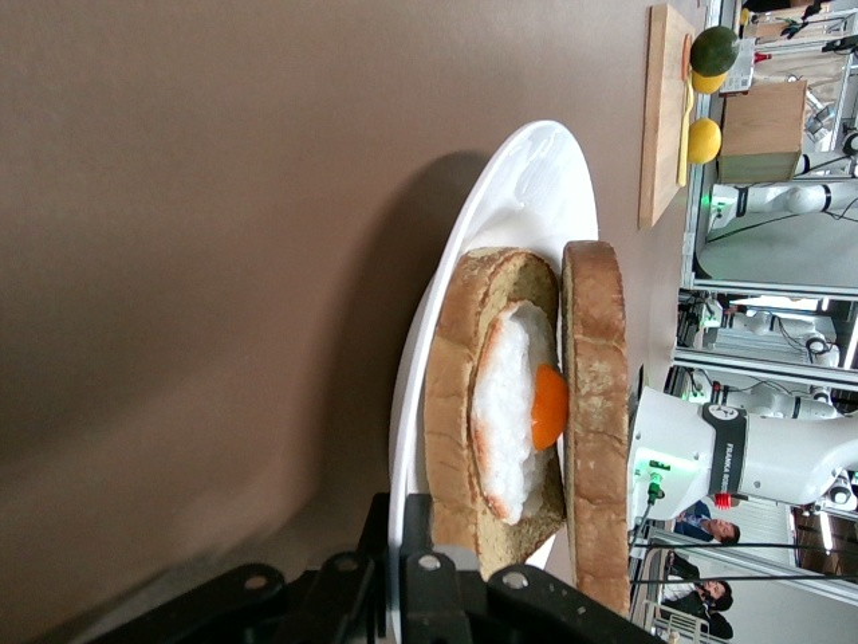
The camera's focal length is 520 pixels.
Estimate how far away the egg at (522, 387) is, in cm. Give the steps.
Physical size ≈ 8.5 cm
Endpoints: (501, 518), (536, 306)
Size in the image = √((536 - 501)² + (518 - 306)²) = 215 px
Distance = focal length · physical size / size in the image = 520 · 8.5 / 215 = 20.6 cm
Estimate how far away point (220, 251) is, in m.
0.11
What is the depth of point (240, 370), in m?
0.12
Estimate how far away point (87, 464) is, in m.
0.09
